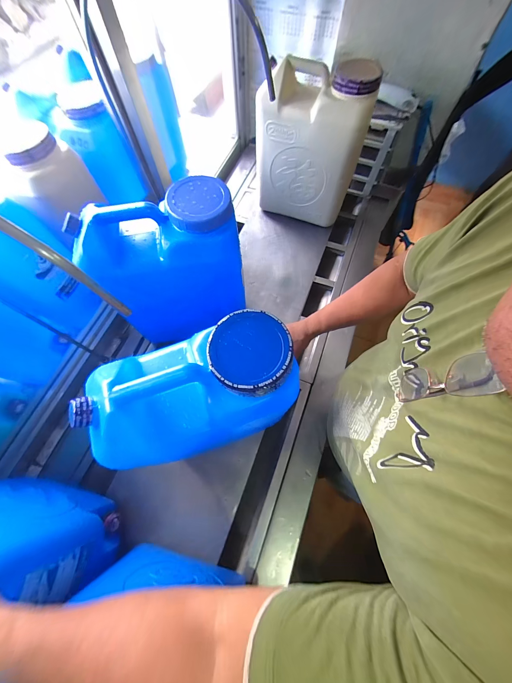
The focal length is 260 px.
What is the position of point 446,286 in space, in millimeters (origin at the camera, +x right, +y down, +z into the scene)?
(192, -55, 257)

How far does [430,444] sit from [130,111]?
872 mm

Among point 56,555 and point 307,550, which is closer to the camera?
point 56,555

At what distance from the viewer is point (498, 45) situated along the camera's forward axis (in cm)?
75.0

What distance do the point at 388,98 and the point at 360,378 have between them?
0.945m

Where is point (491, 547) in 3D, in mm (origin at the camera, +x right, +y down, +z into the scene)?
(133, 116, 144)

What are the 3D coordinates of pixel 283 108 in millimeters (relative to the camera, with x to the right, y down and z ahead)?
(73, -625, 686)

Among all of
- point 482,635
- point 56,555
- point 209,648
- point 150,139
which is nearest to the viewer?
point 482,635

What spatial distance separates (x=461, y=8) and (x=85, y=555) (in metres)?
1.475

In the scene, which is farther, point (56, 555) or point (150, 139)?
point (150, 139)

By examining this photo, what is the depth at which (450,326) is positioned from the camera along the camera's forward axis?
0.794ft

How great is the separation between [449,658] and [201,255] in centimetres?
54.9

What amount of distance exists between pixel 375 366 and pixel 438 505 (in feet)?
0.777

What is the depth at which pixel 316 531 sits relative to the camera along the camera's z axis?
3.810 feet

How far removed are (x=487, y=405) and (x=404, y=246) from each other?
135.5 cm

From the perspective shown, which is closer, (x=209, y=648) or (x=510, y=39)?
(x=209, y=648)

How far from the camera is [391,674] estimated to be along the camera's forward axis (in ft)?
0.462

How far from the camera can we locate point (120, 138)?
0.667 metres

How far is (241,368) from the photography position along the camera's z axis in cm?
34.0

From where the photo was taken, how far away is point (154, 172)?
75.5cm

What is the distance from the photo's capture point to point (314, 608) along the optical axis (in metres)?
0.190

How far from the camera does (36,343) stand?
71.8cm

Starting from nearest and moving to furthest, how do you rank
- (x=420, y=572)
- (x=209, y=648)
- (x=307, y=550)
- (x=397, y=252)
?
(x=420, y=572) → (x=209, y=648) → (x=307, y=550) → (x=397, y=252)
